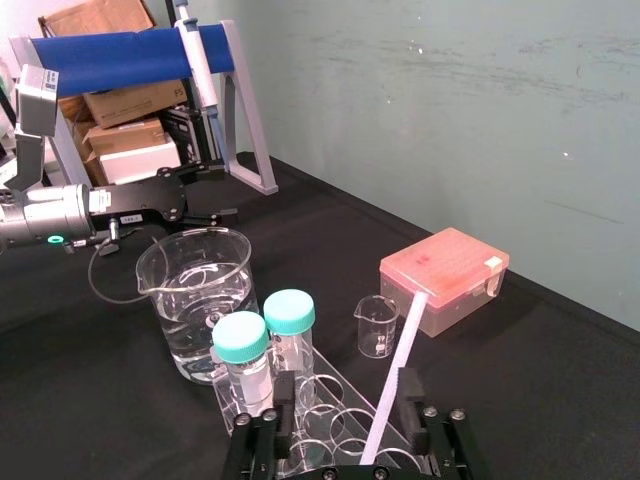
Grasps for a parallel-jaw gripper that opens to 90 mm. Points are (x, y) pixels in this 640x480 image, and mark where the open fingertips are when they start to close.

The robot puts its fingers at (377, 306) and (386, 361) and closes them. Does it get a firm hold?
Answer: Yes

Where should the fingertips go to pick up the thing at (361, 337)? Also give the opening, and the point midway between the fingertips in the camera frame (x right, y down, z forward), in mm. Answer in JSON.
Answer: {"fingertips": [[344, 329], [408, 333]], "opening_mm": 62, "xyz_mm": [50, 83, 381]}

